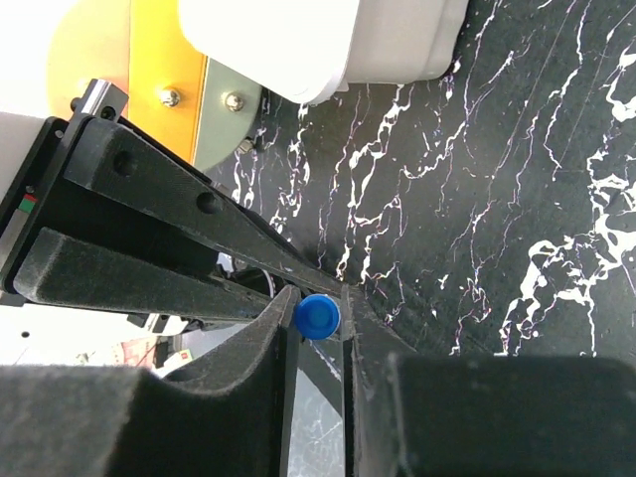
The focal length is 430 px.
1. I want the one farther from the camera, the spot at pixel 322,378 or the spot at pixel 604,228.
The spot at pixel 322,378.
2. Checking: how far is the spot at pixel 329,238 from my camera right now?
51.5 centimeters.
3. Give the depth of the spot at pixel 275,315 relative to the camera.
11.0 centimeters.
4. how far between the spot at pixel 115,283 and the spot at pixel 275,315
6.7 centimeters.
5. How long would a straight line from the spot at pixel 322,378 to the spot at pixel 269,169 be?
29.1 centimeters.
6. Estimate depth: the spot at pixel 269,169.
59.7 centimeters.
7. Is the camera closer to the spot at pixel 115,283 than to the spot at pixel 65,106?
Yes.
